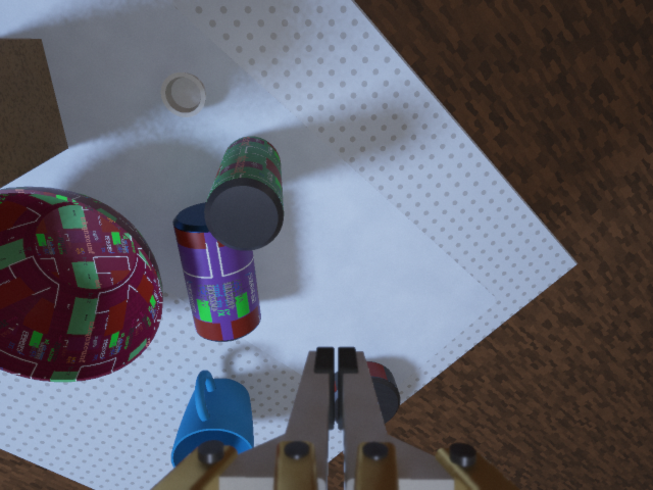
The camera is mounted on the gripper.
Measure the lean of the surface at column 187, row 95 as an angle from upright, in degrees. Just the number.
90
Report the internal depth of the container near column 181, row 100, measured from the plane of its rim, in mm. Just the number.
15
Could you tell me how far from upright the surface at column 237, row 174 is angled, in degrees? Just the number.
1
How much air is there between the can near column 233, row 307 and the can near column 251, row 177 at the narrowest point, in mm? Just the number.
8
